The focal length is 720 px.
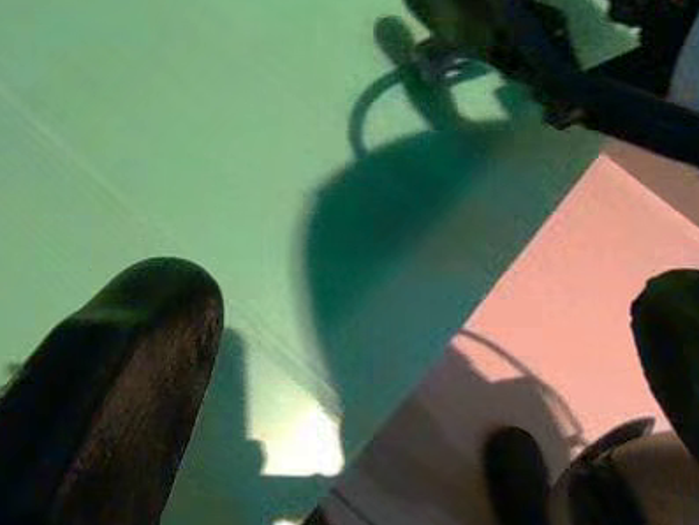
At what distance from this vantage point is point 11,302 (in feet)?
0.746

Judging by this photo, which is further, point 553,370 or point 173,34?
point 553,370

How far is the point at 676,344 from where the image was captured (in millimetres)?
91

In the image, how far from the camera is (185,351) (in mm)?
92

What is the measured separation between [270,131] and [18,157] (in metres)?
0.084

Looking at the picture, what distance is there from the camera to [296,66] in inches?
10.35

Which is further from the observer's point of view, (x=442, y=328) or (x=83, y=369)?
(x=442, y=328)

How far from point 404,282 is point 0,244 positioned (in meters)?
0.132

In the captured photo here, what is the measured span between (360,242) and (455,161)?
0.159 ft

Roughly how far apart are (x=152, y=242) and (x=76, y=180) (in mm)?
33

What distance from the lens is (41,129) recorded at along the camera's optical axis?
0.794 feet

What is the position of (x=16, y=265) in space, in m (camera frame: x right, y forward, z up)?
(-0.105, 0.230, -0.001)

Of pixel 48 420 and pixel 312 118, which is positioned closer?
pixel 48 420

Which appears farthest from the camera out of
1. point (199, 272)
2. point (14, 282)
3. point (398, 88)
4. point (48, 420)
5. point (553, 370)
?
point (553, 370)

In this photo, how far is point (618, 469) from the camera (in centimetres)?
43.8

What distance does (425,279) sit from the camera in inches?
9.85

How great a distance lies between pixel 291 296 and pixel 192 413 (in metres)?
0.143

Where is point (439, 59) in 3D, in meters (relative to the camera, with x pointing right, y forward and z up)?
(0.035, 0.271, 0.078)

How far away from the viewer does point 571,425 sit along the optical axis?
2.625ft

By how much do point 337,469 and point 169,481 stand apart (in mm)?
148

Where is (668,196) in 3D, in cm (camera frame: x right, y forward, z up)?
(40.9, 89.0, 8.4)

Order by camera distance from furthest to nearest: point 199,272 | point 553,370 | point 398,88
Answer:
point 553,370, point 398,88, point 199,272

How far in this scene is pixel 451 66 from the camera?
0.890 ft
